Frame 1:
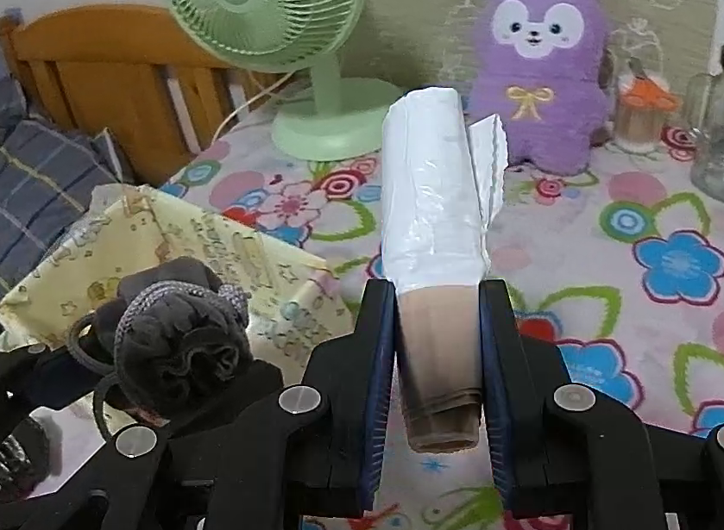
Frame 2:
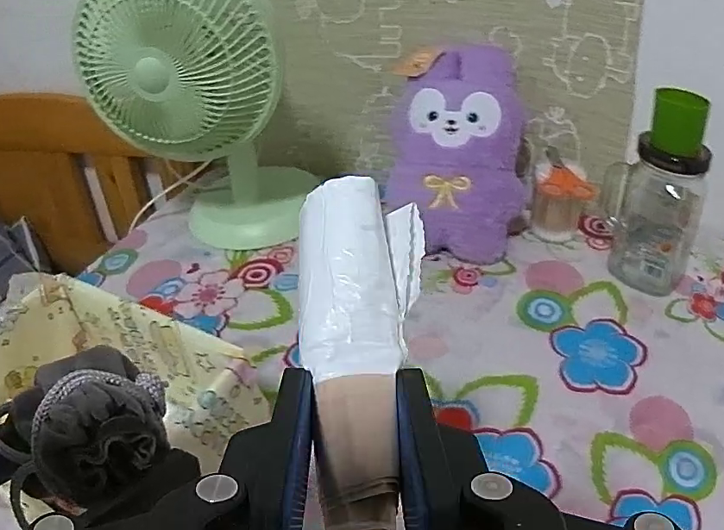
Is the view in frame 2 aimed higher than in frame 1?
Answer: Yes.
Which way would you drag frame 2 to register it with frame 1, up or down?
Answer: Up.
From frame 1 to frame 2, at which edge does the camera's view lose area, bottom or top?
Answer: Bottom.
